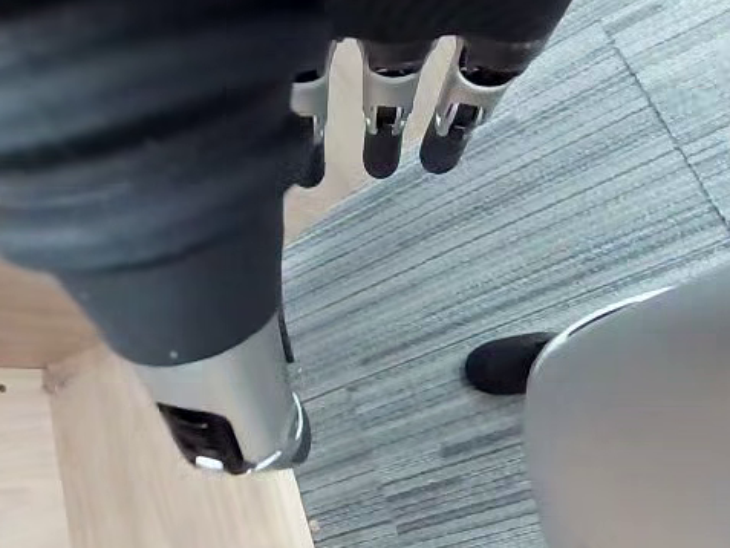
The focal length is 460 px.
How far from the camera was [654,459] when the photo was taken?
0.374 ft

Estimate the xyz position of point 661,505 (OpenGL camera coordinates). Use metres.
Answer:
(0.067, -0.053, -0.112)

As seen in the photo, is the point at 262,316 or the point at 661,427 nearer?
the point at 262,316

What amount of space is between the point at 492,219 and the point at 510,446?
0.271 m

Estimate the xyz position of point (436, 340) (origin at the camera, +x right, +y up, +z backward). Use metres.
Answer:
(0.090, -0.085, -0.592)

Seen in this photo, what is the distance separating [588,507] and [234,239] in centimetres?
12.0

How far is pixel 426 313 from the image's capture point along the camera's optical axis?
0.603 m

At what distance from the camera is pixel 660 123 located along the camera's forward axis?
1.824 feet

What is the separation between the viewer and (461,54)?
13.0 centimetres

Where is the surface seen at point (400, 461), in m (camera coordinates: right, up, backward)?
(0.043, -0.236, -0.581)

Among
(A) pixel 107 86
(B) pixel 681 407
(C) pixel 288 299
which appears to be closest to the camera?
(A) pixel 107 86

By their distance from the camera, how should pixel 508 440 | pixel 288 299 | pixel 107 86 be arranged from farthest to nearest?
pixel 288 299 → pixel 508 440 → pixel 107 86

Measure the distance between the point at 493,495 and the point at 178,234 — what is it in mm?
577

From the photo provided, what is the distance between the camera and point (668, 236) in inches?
21.03

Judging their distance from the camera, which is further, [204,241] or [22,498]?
[22,498]

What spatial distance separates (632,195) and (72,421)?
0.828 m

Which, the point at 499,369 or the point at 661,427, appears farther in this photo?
the point at 499,369

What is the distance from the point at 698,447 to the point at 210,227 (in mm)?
115

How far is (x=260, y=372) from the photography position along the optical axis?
94 millimetres

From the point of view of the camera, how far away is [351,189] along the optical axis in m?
0.638

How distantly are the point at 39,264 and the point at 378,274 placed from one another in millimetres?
576

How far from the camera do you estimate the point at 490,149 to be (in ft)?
2.008

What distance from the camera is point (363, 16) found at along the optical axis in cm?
6.7
